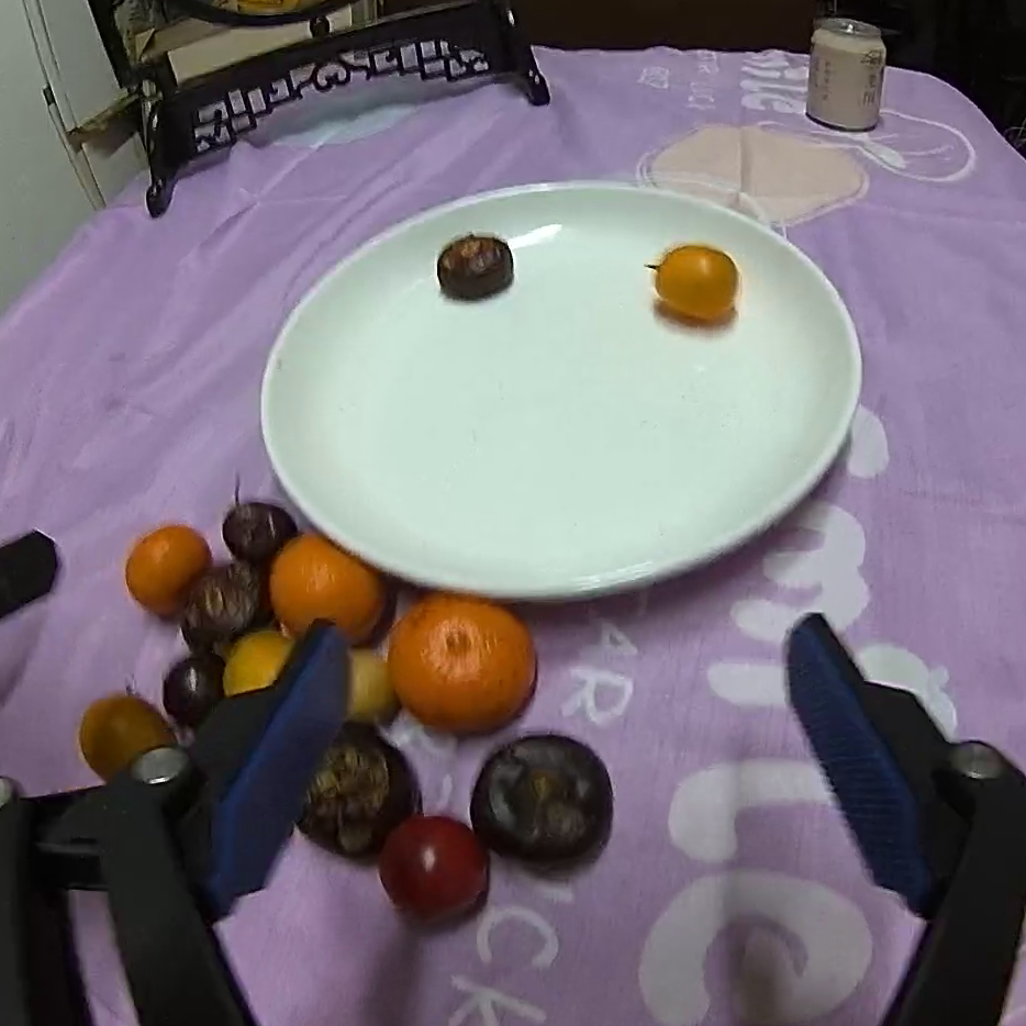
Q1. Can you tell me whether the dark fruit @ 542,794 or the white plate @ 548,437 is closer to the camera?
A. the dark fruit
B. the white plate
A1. A

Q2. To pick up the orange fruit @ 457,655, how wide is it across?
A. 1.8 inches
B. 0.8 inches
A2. A

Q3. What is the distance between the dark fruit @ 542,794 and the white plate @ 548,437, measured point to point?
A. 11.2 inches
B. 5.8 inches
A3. B

